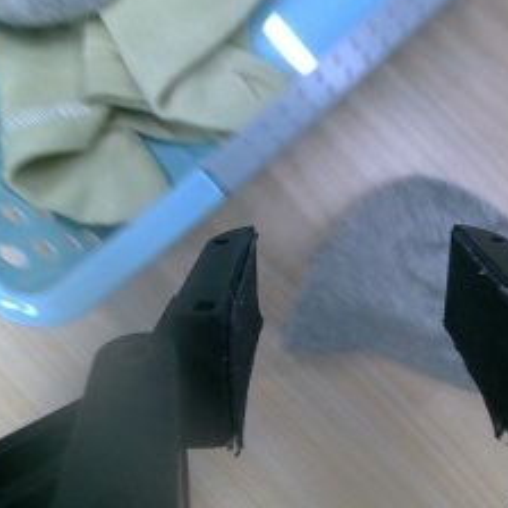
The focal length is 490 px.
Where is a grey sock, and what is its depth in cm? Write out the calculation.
Location: (398, 282)
Edge pixels: (380, 355), (428, 178)
Size in pixels = sqrt((428 - 380)^2 + (355 - 178)^2) = 183 px
True size: about 7.8 cm
Depth = focal length * true size / size in pixels = 490 * 7.8 / 183 = 20.9 cm
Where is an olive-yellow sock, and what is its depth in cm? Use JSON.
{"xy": [125, 66], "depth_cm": 18.7}
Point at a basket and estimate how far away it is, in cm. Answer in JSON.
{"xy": [329, 100], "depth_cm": 12.3}
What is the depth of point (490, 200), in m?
0.207
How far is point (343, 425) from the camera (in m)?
0.213
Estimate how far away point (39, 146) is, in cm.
16.6
